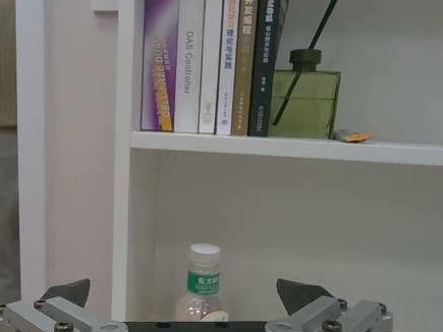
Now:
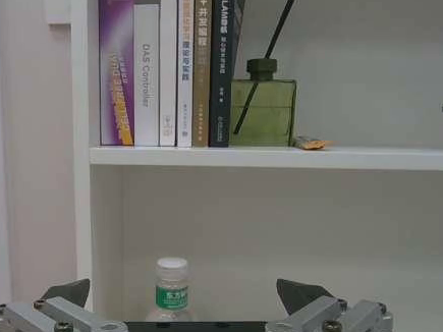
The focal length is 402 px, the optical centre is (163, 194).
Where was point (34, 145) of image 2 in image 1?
[74, 129]
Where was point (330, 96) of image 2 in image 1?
[374, 90]
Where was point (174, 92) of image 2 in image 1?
[216, 80]
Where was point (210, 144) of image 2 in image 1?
[249, 133]
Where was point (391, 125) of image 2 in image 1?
[438, 122]
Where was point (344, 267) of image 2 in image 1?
[379, 266]
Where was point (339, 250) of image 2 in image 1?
[375, 248]
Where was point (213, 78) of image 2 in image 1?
[255, 67]
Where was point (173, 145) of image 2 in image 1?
[212, 132]
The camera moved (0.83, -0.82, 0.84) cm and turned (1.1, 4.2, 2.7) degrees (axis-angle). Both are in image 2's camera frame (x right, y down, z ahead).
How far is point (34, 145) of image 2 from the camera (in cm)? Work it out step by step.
Same point in image 1: (74, 129)
Lens distortion: small
Corrected for the turn = (74, 129) rotated by (-1.1, -4.2, -2.7) degrees = (40, 141)
Shift in x = 40 - 34 = 6 px, too small to triangulate
Estimated depth ≈ 69.9 cm
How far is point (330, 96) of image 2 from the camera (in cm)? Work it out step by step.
Same point in image 1: (374, 90)
Lens distortion: small
Corrected for the turn = (374, 90) rotated by (-1.1, -4.2, -2.7) degrees = (332, 93)
Shift in y = 93 - 96 = -3 px, too small to triangulate
Estimated depth ≈ 65.4 cm
